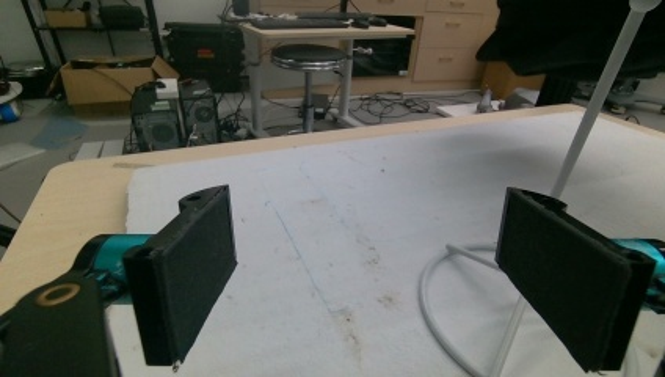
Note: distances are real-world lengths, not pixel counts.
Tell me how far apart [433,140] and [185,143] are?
48.81 inches

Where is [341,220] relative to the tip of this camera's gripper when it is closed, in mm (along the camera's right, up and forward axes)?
(-2, -23, 214)

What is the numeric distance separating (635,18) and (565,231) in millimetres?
147

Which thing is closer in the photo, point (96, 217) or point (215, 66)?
point (96, 217)

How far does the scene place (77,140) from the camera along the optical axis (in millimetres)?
1857

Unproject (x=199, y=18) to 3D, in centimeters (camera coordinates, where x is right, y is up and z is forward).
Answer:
(-102.6, 131.7, 261.4)

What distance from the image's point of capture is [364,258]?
285mm

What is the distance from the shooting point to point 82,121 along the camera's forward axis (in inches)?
81.81

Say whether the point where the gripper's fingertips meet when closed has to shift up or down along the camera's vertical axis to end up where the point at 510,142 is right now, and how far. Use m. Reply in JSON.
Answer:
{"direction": "up", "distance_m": 0.079}

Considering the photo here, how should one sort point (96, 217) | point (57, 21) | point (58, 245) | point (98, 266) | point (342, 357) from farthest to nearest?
1. point (57, 21)
2. point (96, 217)
3. point (58, 245)
4. point (342, 357)
5. point (98, 266)

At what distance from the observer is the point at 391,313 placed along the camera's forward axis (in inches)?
9.44

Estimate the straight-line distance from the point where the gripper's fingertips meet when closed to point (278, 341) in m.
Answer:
0.144

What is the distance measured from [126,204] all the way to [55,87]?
2.735 m

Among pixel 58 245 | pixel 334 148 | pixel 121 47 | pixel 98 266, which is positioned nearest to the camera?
pixel 98 266

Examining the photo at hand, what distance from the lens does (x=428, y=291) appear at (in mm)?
258

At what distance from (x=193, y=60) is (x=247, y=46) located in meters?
0.406

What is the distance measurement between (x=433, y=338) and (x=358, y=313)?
52 millimetres

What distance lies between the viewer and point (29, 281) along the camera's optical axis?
0.873ft

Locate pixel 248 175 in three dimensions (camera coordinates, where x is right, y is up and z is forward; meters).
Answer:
(-0.097, 0.016, 0.392)

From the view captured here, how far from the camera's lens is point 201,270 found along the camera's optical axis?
0.253ft

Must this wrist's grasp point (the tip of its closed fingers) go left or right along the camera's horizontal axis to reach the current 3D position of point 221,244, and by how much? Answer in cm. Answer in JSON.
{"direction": "left", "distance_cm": 3.8}

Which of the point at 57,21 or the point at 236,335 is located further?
the point at 57,21

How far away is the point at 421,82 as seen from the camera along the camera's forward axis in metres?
2.915

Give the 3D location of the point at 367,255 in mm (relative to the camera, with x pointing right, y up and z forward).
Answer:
(30, -56, 289)

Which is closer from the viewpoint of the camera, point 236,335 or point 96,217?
point 236,335

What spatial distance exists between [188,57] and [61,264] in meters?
2.552

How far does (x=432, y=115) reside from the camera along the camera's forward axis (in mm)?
2487
